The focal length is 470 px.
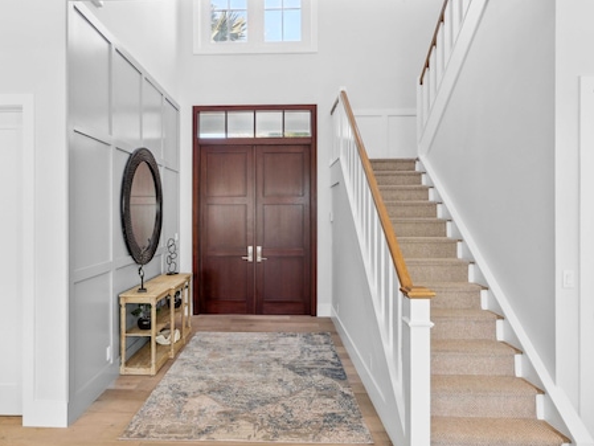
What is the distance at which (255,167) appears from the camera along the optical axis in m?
6.32

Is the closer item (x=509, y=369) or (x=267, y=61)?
(x=509, y=369)

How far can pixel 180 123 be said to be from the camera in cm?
623

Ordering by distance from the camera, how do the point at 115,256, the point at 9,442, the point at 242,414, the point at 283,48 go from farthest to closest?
the point at 283,48, the point at 115,256, the point at 242,414, the point at 9,442

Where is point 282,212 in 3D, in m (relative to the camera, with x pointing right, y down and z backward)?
(-0.21, -0.15, -6.35)

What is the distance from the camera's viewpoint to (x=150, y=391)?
358cm

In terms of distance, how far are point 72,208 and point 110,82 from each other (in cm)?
119

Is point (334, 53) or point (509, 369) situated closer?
point (509, 369)

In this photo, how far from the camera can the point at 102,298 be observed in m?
3.56

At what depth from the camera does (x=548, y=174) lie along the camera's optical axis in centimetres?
288

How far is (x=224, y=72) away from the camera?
6330 millimetres

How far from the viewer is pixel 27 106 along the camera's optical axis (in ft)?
9.38

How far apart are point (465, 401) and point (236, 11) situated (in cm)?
566

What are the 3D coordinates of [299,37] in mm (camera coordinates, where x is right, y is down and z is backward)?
(26, -2549, -6428)

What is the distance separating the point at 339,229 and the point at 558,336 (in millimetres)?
2631

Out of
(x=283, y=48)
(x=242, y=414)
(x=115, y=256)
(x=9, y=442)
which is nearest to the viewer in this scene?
(x=9, y=442)

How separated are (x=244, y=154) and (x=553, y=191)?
4175 millimetres

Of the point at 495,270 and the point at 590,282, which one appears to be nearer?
the point at 590,282

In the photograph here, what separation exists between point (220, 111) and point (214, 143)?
0.45m

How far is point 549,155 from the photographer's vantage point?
2.86m

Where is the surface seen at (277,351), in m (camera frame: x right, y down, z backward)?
(-0.20, 1.25, -4.65)

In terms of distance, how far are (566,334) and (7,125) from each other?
369 centimetres

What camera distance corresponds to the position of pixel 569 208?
2823mm
